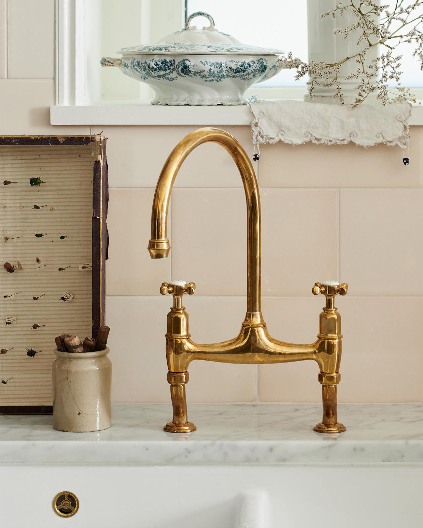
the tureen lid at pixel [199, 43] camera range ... 1369 millimeters
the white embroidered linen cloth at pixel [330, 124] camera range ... 1333 millimeters
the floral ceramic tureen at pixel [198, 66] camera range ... 1334 millimeters
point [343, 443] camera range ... 1201 millimeters
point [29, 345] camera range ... 1329 millimeters
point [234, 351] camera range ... 1218 millimeters
